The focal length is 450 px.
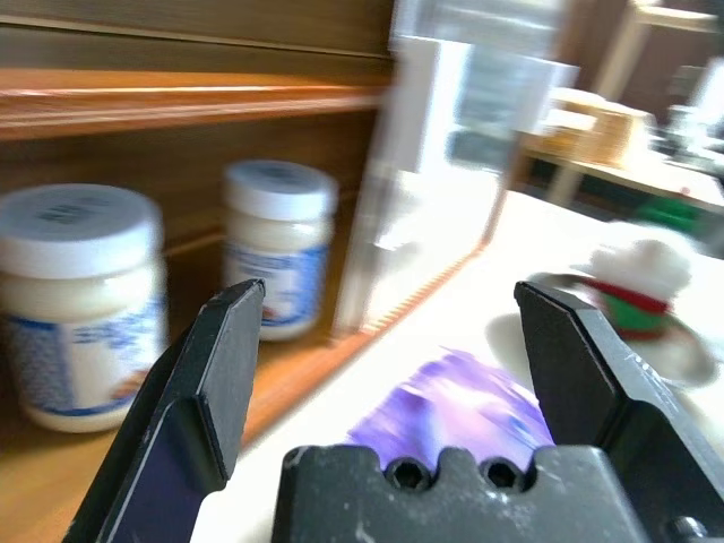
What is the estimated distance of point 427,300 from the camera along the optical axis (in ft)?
1.201

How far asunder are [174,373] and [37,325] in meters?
0.138

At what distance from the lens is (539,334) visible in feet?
0.329

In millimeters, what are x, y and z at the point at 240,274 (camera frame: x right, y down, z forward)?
(-69, 1, 254)

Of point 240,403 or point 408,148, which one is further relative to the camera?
point 408,148

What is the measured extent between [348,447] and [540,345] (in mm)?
56

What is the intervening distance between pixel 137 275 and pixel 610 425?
0.174 metres

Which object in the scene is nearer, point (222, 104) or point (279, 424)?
point (222, 104)

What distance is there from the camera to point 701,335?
1.115ft

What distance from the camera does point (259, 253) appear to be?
24.5 centimetres

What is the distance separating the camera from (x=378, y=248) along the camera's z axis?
29.3 cm

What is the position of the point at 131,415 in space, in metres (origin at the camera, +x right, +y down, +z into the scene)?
(-0.035, 0.021, 0.067)

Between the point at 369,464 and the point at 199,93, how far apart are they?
0.432 feet

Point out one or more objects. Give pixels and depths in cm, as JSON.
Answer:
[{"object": "box", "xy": [451, 412], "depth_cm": 24.6}]

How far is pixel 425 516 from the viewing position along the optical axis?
56mm

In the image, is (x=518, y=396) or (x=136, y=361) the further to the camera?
(x=518, y=396)

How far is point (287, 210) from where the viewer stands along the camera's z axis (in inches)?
9.19

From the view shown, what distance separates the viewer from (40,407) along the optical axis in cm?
18.7
